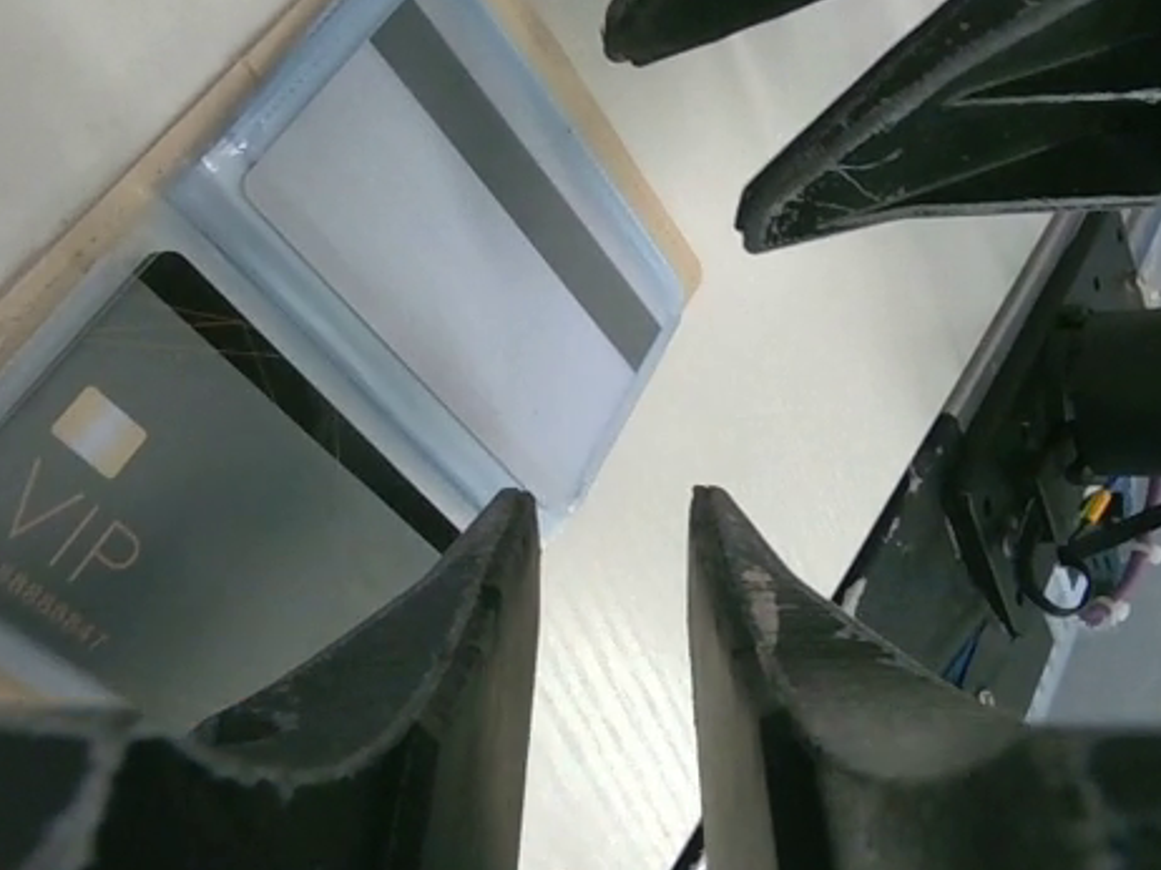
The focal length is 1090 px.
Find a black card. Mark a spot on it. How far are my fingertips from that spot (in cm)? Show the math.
Where the fingertips would meet: pixel (611, 515), depth ~ 14.9 cm
Black card: pixel (174, 524), depth ~ 15.6 cm
Ahead = object depth - fingertip depth = 15.6 - 14.9 = 0.7 cm
Right of the fingertips ~ -6.3 cm
Down from the fingertips ~ 0.2 cm
Distance = sqrt(ahead**2 + right**2 + down**2) = sqrt(0.7**2 + (-6.3)**2 + 0.2**2) = 6.3 cm
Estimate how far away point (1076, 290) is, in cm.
42.8
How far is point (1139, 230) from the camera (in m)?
0.515
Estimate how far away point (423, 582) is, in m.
0.107
